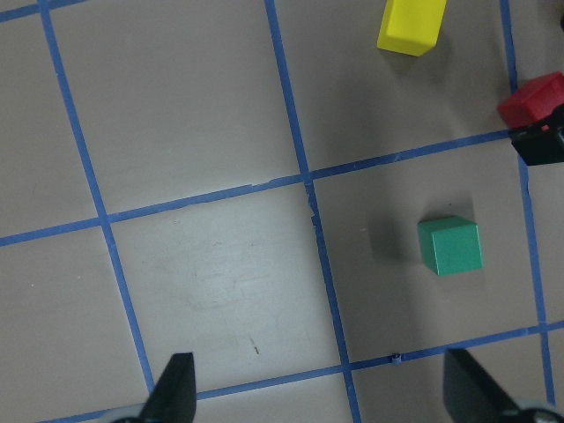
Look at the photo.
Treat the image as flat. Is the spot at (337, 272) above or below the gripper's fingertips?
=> above
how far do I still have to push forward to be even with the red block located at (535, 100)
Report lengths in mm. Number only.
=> 258
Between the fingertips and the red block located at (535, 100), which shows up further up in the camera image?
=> the red block located at (535, 100)
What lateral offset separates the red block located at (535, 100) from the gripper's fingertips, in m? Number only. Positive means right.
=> 0.231
